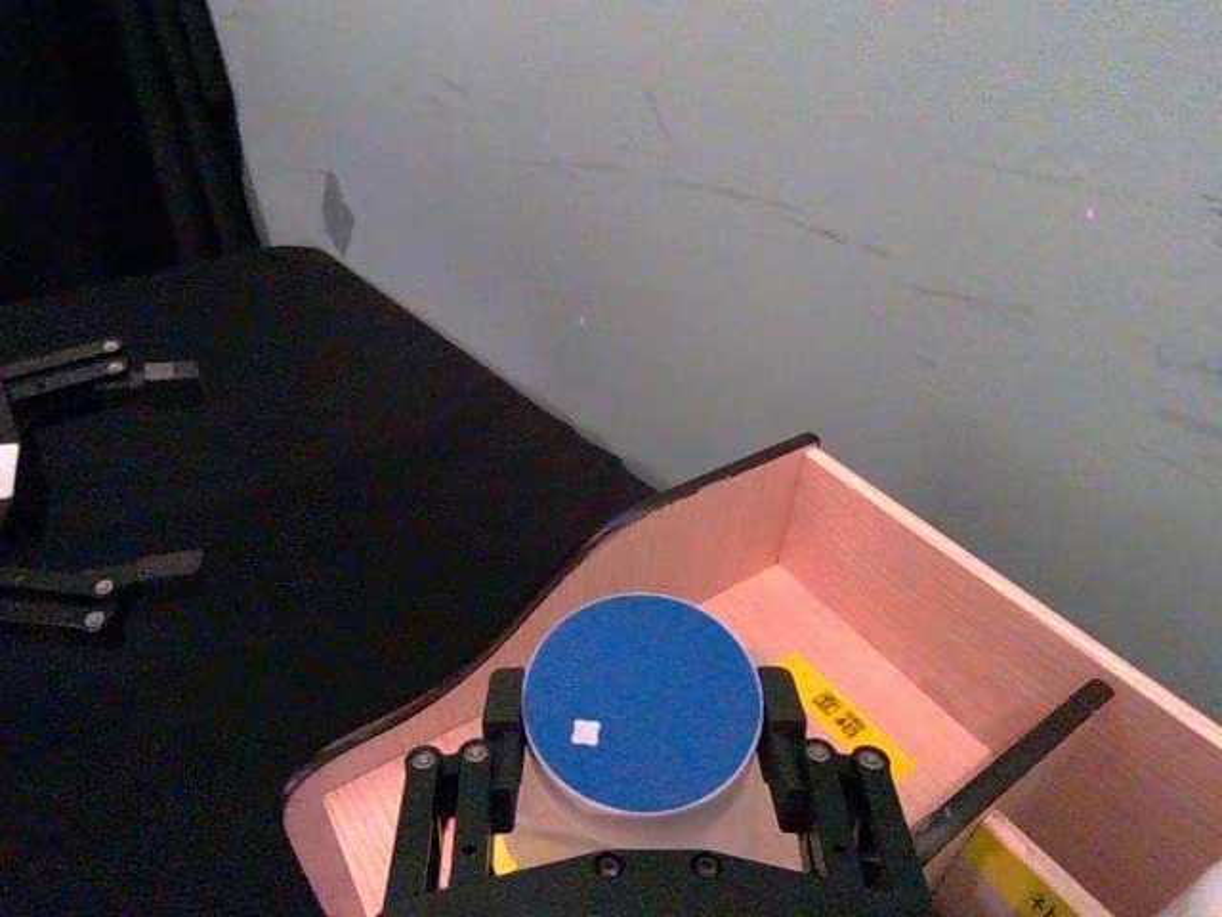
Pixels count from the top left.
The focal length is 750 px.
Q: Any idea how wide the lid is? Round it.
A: 5 cm
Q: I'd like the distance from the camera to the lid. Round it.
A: 14 cm
